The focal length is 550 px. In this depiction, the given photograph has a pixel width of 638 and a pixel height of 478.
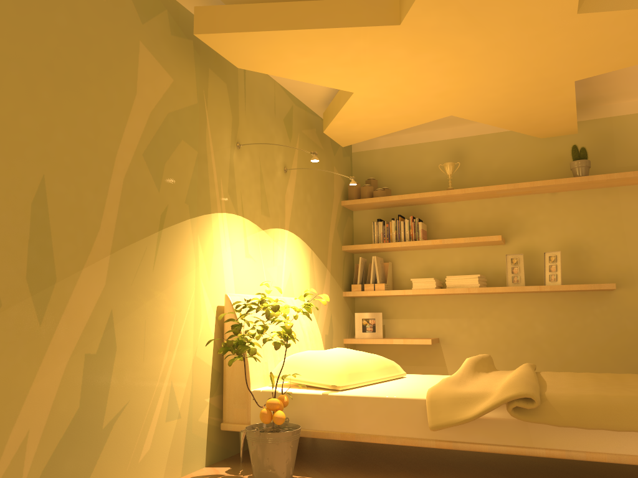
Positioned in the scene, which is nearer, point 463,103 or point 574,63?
point 574,63

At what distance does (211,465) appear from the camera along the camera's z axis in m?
2.88

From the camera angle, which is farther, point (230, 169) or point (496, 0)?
point (230, 169)

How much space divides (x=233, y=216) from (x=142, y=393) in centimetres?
117

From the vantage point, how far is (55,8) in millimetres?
2163

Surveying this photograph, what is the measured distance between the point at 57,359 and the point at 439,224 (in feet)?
11.3

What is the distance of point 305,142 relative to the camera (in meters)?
4.26

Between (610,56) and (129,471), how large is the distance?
319 centimetres

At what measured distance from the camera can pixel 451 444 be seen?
2.44m

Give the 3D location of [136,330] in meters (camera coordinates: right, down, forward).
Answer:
(-0.81, 0.40, 2.45)

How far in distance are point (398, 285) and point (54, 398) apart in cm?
330

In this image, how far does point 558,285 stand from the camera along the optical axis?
4.08m

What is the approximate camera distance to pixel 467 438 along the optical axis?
2.42 m

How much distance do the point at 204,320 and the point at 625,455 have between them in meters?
2.00

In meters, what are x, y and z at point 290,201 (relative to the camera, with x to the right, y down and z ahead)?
(-0.20, -0.27, 3.95)

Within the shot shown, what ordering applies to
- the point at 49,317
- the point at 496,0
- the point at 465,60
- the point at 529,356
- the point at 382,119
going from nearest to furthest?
the point at 49,317, the point at 496,0, the point at 465,60, the point at 382,119, the point at 529,356

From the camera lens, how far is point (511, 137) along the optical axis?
4.64 metres

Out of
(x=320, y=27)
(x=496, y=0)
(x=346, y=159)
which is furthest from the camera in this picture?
(x=346, y=159)

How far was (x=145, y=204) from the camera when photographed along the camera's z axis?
8.39 feet

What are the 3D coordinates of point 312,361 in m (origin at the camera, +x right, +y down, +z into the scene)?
(-0.04, 0.67, 3.00)

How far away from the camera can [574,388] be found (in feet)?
8.16

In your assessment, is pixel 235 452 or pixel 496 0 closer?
pixel 496 0

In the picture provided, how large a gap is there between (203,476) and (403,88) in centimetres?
246
